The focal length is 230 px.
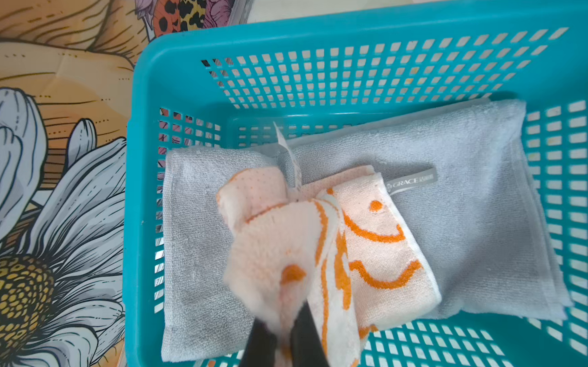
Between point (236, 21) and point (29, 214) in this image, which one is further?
point (236, 21)

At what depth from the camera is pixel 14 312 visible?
0.622ft

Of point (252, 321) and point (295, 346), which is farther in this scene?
point (252, 321)

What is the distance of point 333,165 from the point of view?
22.7cm

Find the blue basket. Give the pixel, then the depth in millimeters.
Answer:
(353,25), 148 millimeters

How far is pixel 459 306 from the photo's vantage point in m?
0.214

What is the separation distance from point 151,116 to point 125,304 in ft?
0.466

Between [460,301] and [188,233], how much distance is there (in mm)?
239

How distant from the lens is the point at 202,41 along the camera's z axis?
0.540 ft

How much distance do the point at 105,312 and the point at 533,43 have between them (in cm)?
49.1

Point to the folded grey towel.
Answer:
(476, 222)

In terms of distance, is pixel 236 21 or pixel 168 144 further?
pixel 236 21

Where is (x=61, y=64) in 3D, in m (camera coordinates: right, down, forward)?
(-0.171, -0.082, 0.156)

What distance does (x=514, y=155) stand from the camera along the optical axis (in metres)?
0.197

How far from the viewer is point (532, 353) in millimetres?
193

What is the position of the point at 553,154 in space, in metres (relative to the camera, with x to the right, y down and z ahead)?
(0.197, -0.021, 0.183)

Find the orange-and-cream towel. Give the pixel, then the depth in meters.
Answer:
(371, 250), 0.210 meters

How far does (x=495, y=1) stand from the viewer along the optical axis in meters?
0.136

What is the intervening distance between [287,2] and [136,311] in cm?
32.5

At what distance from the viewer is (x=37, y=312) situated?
20.9cm
